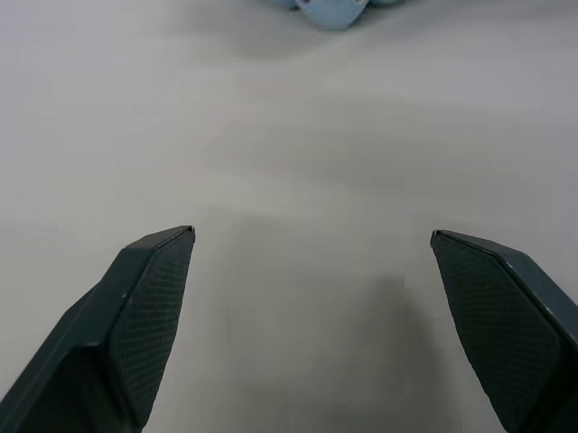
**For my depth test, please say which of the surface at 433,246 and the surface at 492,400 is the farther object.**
The surface at 433,246

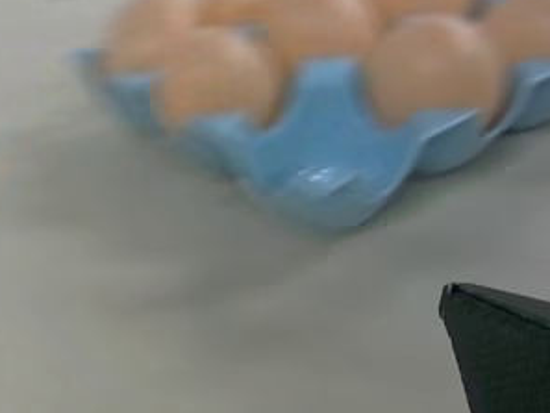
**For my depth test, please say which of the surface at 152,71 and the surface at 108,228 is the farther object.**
The surface at 152,71

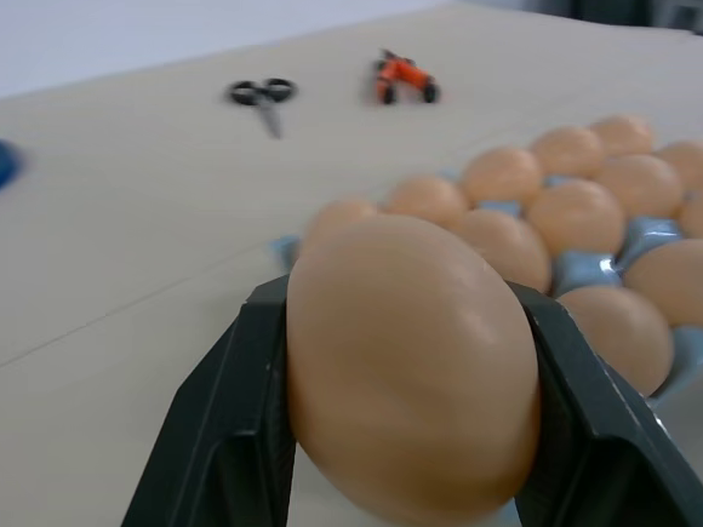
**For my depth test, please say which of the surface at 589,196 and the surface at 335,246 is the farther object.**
The surface at 589,196

